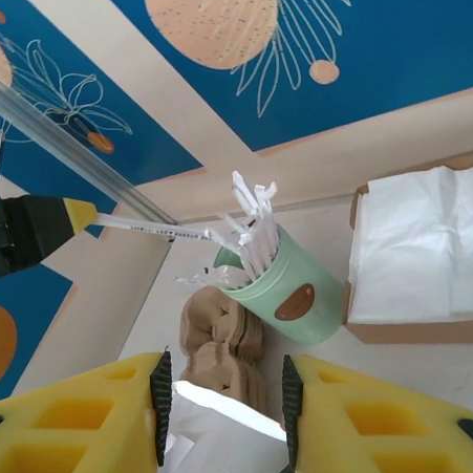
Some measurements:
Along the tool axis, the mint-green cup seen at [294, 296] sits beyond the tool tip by 0.326 metres.
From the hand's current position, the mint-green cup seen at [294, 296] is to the right.
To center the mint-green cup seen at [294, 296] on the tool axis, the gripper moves 0.081 metres right and 0.219 metres down.
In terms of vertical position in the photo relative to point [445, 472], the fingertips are further up.
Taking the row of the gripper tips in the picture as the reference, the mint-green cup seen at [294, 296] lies above it.
